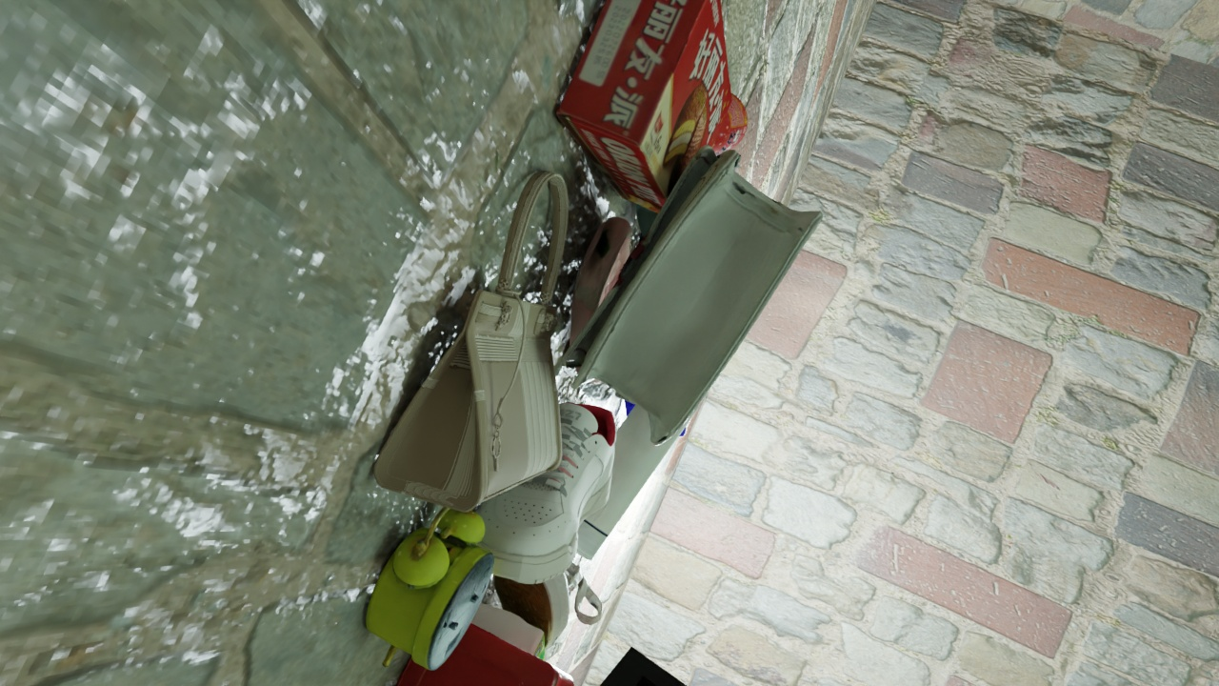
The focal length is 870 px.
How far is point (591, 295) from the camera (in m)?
0.74
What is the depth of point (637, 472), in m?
1.01
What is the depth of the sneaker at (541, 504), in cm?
72.5
